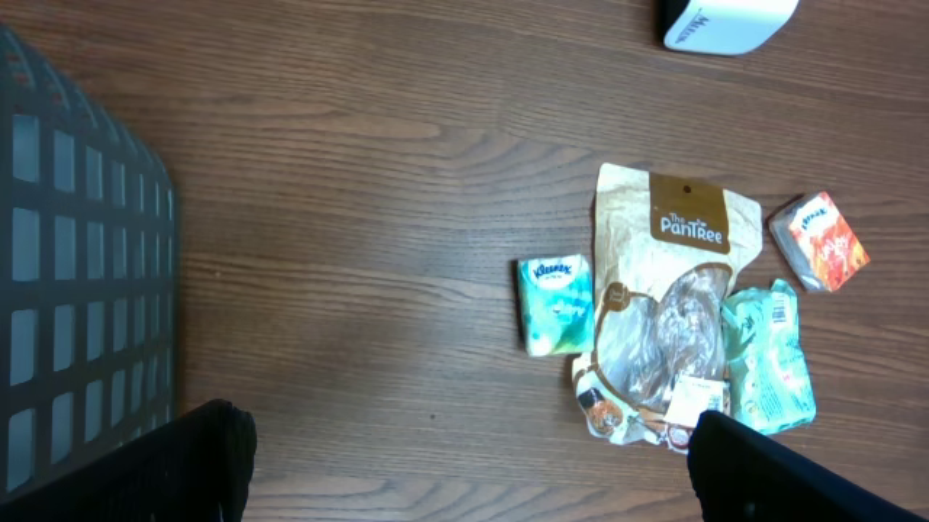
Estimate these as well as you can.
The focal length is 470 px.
Give me the position of the teal packet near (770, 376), taking the gripper's closed fingertip point as the reference, in centimeters along the camera axes (x right, y up, z forward). [25.5, -6.2, 29.6]
